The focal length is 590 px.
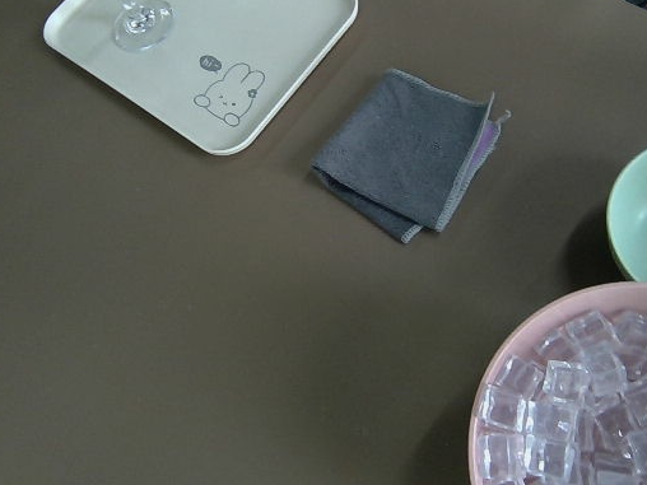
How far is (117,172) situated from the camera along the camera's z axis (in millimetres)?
577

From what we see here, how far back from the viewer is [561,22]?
1.722 ft

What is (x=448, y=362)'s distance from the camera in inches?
17.35

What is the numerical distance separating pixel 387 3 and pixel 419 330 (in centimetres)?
32.9

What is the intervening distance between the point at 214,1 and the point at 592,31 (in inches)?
15.01

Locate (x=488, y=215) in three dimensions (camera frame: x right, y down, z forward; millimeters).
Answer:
(135, -22, 475)

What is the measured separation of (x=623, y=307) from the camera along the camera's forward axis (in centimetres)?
36.0

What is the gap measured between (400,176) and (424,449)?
218 millimetres

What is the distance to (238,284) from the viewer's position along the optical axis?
0.504 metres

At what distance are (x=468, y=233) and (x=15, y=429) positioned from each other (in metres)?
0.407

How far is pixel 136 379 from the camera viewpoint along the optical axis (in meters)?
0.494

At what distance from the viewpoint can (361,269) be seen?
0.483 m

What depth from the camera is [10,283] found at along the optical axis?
21.98 inches

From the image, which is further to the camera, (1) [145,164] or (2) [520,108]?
(1) [145,164]

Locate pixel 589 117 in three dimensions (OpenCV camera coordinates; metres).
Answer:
(0.224, -0.106, 0.486)

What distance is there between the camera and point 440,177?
0.486 m

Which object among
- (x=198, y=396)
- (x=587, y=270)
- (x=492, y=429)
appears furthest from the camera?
(x=198, y=396)

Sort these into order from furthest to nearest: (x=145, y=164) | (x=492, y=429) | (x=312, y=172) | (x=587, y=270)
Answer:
(x=145, y=164)
(x=312, y=172)
(x=587, y=270)
(x=492, y=429)

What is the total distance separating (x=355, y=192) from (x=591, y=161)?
0.196 meters

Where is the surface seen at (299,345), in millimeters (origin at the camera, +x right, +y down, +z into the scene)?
(-19, 82, 472)

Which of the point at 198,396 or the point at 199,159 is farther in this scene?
the point at 199,159

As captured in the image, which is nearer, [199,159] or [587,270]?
[587,270]

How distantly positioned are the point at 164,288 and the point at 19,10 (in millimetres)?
417
